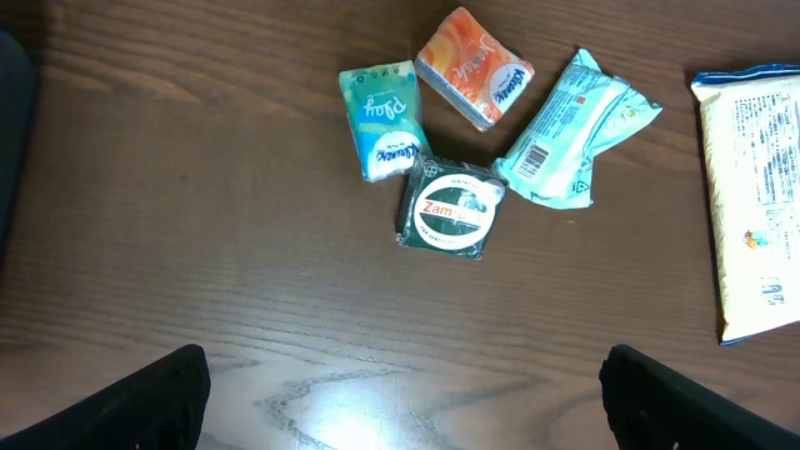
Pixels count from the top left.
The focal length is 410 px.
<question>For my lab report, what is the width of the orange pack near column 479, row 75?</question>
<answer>7.2 cm.</answer>
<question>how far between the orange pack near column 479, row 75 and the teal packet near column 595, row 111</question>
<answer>8.8 cm.</answer>
